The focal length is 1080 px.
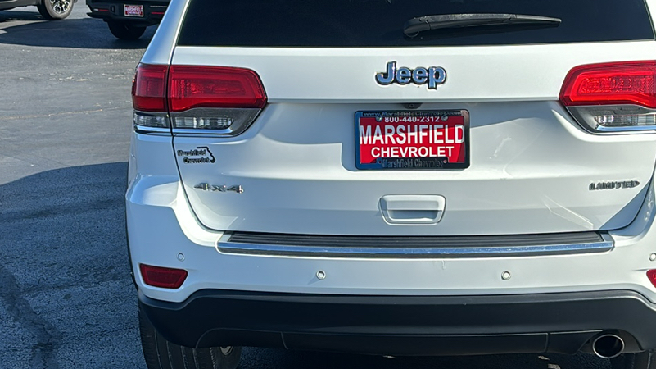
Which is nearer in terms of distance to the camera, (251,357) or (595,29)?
(595,29)

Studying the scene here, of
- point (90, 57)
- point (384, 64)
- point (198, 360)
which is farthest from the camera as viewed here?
point (90, 57)

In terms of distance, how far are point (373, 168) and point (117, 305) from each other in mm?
2283

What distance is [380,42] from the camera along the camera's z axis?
3.16 metres

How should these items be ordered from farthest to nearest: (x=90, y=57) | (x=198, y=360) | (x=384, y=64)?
(x=90, y=57) → (x=198, y=360) → (x=384, y=64)

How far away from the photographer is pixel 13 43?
17143 millimetres

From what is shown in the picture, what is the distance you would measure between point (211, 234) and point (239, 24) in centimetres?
65

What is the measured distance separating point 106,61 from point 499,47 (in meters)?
12.4

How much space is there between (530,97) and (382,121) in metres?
0.44

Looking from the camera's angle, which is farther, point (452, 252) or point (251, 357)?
point (251, 357)

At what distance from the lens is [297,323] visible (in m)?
3.24

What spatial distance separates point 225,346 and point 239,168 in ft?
1.99

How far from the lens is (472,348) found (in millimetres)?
3235

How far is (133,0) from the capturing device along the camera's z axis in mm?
15914

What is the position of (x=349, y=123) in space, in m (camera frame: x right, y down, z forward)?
(0.06, -0.18, 3.18)

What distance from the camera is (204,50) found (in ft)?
10.7

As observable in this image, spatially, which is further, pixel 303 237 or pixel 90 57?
pixel 90 57

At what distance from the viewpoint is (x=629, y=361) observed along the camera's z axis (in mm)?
3870

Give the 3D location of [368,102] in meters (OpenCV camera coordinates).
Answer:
(0.12, -0.24, 3.14)

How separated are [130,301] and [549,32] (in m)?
2.73

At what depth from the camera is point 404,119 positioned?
316 cm

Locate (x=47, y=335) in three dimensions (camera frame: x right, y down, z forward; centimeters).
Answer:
(-121, 65, 475)

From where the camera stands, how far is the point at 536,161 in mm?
3147
